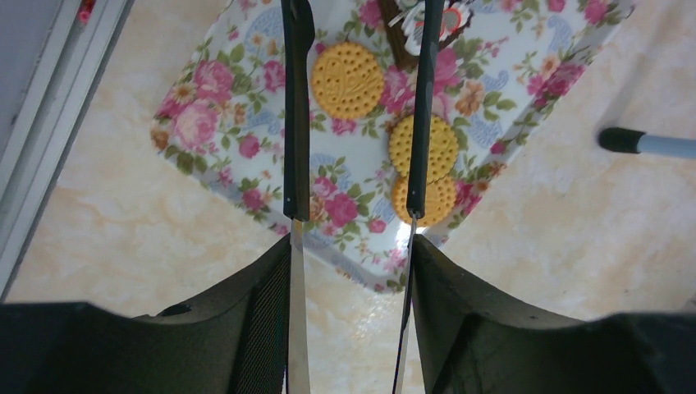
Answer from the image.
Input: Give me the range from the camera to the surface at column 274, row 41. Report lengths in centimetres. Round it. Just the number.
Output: 23
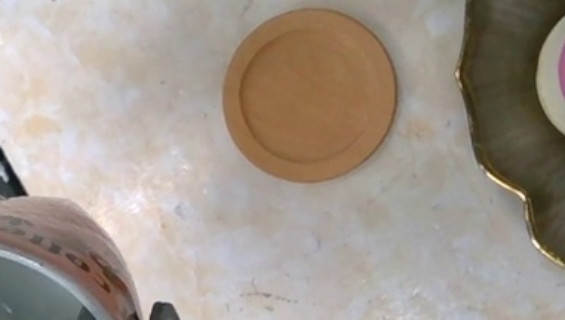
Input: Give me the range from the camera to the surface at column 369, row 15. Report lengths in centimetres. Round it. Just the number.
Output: 35
